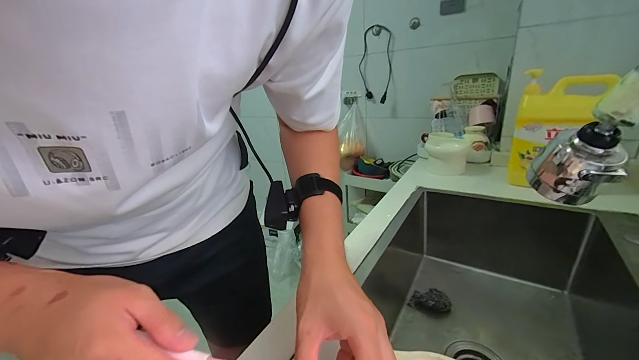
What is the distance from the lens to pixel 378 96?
1372 mm

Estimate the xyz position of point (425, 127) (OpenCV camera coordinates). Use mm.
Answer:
(464, -228, 1199)

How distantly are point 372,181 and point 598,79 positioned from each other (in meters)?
0.91

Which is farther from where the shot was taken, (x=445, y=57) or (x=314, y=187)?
(x=445, y=57)

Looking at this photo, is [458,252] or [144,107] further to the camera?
[458,252]

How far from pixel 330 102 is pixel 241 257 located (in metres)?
0.32

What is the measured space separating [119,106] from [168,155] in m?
0.06

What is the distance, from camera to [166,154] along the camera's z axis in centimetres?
23.2

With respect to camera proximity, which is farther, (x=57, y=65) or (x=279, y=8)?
(x=279, y=8)

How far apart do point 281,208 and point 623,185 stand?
0.86 m

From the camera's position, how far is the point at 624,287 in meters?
0.56

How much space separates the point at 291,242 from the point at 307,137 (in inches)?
55.41

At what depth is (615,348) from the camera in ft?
1.55

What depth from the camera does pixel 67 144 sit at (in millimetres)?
183

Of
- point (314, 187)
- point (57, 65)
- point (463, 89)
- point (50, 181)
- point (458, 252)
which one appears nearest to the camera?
point (57, 65)

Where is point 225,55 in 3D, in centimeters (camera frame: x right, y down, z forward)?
(-7.5, -9.8, 21.7)

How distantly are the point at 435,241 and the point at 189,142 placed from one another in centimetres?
74.4

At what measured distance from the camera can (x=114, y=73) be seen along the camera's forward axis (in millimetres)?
164

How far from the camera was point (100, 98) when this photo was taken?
0.557 feet

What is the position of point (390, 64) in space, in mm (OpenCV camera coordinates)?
(342, -556, 1320)

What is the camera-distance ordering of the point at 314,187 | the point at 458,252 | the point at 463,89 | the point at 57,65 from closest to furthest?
1. the point at 57,65
2. the point at 314,187
3. the point at 458,252
4. the point at 463,89

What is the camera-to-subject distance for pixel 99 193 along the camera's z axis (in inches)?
8.64

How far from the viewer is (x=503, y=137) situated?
85.5 centimetres
